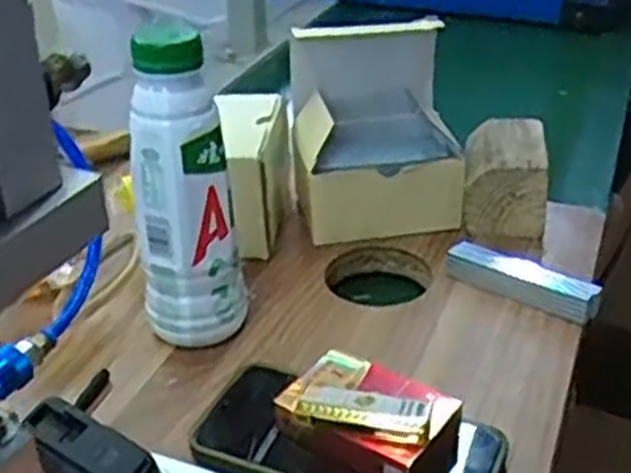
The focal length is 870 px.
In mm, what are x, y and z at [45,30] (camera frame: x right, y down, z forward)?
(-301, -229, 994)

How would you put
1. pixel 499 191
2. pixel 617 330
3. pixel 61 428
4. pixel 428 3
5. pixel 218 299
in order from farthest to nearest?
pixel 428 3 → pixel 617 330 → pixel 499 191 → pixel 218 299 → pixel 61 428

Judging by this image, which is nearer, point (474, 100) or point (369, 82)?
point (369, 82)

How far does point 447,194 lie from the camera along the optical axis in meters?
0.677

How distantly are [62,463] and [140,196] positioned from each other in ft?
0.566

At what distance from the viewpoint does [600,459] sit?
3.256ft

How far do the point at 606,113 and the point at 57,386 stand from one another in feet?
2.105

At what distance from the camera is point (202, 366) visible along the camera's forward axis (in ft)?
1.862

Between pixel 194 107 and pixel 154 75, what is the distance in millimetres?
28

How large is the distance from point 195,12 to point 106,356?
29.02 inches

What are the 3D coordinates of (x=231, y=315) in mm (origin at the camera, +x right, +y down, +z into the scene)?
(-55, 52, 575)

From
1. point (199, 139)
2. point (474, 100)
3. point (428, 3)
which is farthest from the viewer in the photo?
point (428, 3)

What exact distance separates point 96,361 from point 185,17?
728 millimetres

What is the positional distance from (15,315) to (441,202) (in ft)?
1.071

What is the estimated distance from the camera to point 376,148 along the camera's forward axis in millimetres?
694

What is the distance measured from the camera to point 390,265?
0.684 meters

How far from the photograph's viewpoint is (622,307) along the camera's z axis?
1184 millimetres

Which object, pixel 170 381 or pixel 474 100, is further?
pixel 474 100

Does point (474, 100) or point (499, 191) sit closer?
point (499, 191)

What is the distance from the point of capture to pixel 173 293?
1.830ft

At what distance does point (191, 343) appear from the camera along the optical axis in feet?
1.878

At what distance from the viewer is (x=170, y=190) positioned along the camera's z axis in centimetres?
52.1

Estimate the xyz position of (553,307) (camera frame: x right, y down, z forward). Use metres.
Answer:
(0.163, 0.049, 0.592)
